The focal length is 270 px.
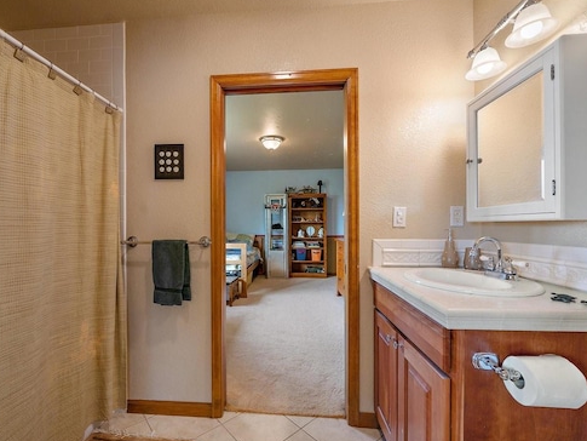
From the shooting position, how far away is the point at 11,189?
92 cm

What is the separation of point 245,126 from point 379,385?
10.4 feet

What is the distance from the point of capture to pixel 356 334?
1.50m

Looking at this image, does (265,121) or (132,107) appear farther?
(265,121)

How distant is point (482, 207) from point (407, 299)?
716 mm

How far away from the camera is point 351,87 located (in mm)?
1553

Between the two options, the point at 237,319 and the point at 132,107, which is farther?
the point at 237,319

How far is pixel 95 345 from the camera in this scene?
4.29 ft

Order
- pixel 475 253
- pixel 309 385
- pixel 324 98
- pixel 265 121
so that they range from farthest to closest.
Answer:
1. pixel 265 121
2. pixel 324 98
3. pixel 309 385
4. pixel 475 253

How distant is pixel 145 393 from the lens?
1.51m

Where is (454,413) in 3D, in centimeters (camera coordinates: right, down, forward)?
(45, 54, 76)

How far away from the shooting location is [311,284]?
5.14 meters

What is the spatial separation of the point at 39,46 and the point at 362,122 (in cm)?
208

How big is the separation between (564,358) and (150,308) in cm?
177

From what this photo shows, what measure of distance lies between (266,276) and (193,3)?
4991 millimetres

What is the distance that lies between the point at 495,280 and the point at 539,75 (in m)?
0.80

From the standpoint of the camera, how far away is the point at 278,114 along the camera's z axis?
3.15 meters

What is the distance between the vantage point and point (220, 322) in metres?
1.53

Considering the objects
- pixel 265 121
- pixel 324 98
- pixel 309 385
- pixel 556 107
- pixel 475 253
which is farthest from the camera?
pixel 265 121

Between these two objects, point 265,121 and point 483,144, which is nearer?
point 483,144

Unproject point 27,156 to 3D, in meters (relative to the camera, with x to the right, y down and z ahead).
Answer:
(-1.05, -0.25, 0.98)

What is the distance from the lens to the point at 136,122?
1.57 meters

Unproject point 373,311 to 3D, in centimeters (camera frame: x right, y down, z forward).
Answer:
(44, 52, 152)
